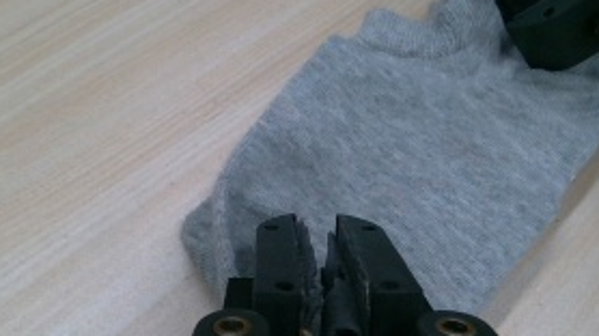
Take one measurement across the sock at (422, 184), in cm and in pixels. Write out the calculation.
True size ≈ 9.0 cm
Edges: (291, 81), (518, 260)
Apparent size = √((518 − 291)² + (260 − 81)²) = 289 px
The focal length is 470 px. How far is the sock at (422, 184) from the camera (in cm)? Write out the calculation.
Distance from the camera = focal length × true size ÷ apparent size = 470 × 9.0 ÷ 289 = 14.6 cm
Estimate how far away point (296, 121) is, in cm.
15.0
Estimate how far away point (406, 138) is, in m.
0.149
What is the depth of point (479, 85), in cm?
15.9
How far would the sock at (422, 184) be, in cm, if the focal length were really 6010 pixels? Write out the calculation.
Distance from the camera = focal length × true size ÷ apparent size = 6010 × 9.0 ÷ 289 = 187.2 cm
